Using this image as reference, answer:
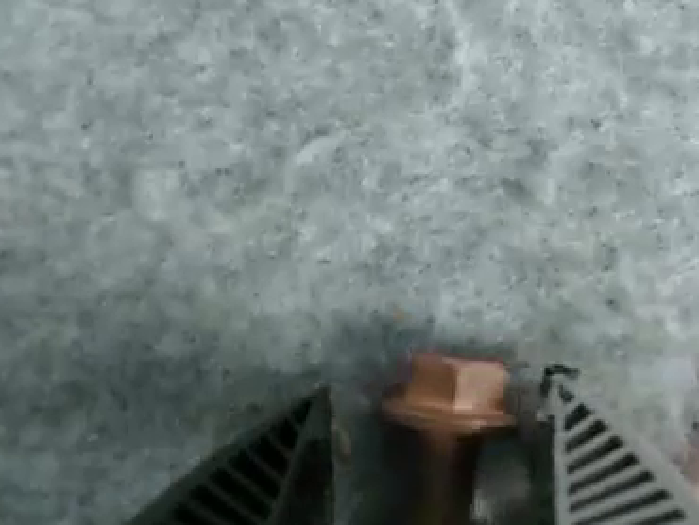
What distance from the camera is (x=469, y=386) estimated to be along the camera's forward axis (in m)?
0.112

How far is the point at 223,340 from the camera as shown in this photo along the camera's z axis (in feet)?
0.388

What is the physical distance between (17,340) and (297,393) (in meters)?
0.038

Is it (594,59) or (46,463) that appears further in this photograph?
(594,59)

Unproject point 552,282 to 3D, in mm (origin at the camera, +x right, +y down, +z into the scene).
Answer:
(30, 3, 126)

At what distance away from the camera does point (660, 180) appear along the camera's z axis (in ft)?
0.431

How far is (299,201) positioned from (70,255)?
32 mm

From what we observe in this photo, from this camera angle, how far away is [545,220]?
0.128 metres

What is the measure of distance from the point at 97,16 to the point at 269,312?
4.9cm

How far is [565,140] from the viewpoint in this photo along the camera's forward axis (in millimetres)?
130

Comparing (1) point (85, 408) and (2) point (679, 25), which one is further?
(2) point (679, 25)

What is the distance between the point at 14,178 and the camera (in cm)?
11.9

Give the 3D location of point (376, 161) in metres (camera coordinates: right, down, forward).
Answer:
(0.004, -0.015, 0.126)

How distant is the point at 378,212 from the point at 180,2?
42 millimetres

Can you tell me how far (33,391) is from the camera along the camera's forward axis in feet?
0.374

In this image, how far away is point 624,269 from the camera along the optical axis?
12.8 centimetres

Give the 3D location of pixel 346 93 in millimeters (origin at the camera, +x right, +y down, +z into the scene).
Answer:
(0, -25, 127)

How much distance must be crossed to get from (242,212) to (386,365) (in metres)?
0.030

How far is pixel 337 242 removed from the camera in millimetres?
123

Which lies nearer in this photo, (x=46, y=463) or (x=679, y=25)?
(x=46, y=463)

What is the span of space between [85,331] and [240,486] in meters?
0.031
